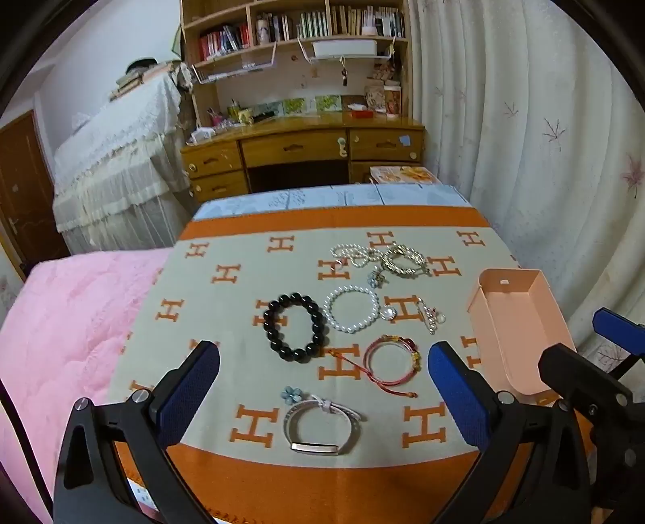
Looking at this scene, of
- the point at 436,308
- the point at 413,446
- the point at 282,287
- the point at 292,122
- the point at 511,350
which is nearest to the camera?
the point at 413,446

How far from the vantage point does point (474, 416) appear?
63 mm

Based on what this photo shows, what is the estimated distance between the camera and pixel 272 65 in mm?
1059

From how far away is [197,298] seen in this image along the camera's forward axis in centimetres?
38.8

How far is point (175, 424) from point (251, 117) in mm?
1543

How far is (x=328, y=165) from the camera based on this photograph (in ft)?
3.521

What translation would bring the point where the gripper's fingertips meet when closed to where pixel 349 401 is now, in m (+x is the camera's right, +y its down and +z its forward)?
(0.031, 0.101, 0.107)

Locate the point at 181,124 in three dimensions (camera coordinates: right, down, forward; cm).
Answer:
(-78.3, -83.4, 104.3)

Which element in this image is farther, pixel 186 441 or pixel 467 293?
pixel 467 293

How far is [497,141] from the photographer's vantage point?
45.2 cm

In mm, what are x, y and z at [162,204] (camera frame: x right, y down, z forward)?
(-855, -374, 1102)

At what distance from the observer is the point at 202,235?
0.560m

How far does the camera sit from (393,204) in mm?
572

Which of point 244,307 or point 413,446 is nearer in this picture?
point 413,446

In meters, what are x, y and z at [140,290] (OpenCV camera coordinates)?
(-0.557, 0.052, 0.618)

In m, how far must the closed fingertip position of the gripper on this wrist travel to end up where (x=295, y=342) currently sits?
0.185

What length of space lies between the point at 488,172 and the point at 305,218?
20.42 inches

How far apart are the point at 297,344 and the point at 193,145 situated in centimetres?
120.1

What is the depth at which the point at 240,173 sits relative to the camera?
3.597 ft

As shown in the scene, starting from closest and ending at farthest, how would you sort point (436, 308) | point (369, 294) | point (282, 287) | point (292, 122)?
point (436, 308), point (369, 294), point (282, 287), point (292, 122)

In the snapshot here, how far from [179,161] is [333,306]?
131.3 centimetres

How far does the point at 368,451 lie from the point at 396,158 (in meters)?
1.113

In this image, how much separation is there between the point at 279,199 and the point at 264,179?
0.557m

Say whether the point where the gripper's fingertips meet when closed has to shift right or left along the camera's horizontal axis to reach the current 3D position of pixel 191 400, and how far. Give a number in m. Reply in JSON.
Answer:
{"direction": "left", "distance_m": 0.048}

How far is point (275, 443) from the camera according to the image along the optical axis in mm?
207

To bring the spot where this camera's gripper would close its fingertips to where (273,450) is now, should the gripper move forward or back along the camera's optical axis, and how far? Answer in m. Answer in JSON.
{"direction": "forward", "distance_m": 0.070}
